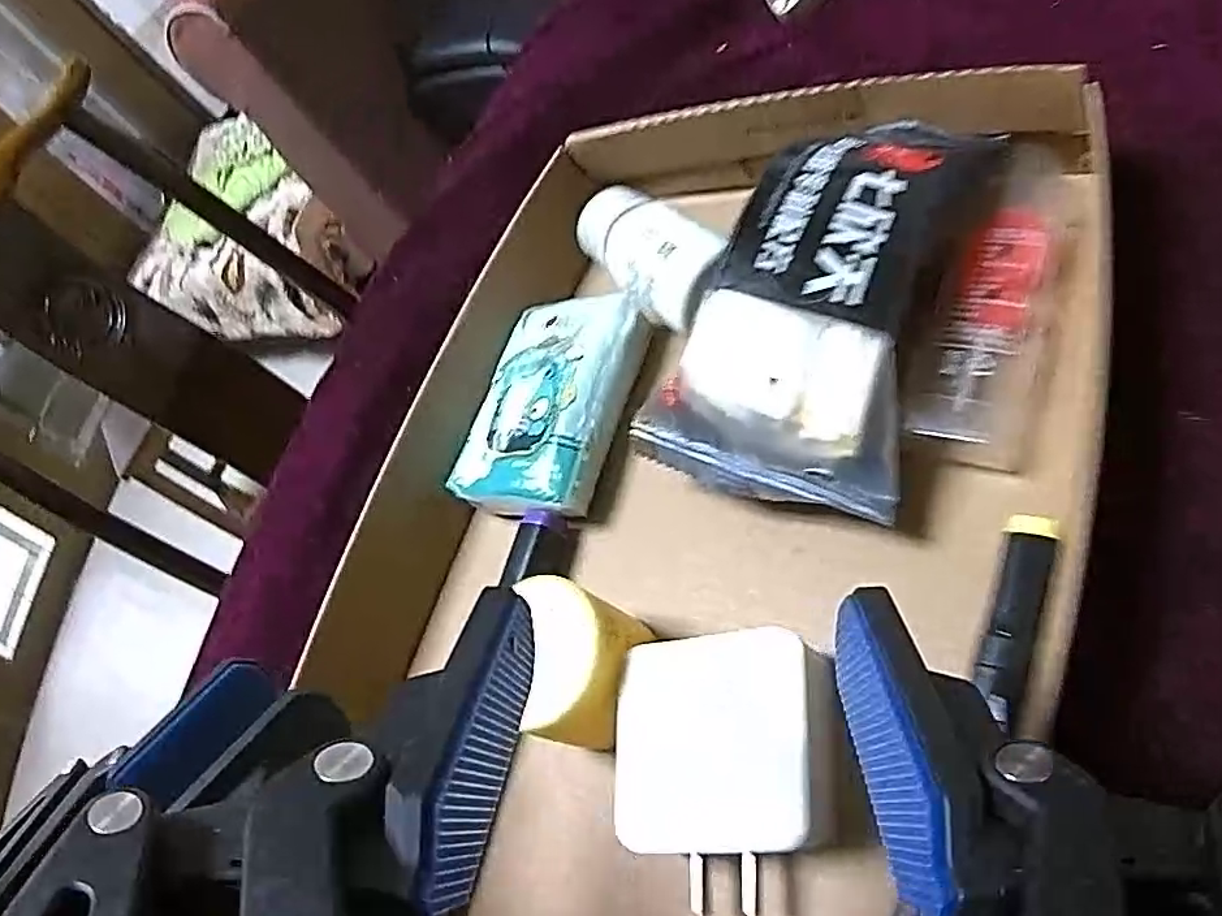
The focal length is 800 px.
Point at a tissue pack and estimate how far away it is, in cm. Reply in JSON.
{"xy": [545, 409], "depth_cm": 24.6}
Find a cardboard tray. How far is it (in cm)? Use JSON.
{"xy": [1080, 467], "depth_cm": 14.7}
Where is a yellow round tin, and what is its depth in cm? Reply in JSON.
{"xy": [578, 662], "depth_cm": 17.6}
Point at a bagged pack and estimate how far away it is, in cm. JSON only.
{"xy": [812, 298], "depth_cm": 18.7}
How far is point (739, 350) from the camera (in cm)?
19.2
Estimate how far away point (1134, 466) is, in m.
0.173
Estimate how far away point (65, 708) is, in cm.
182.2
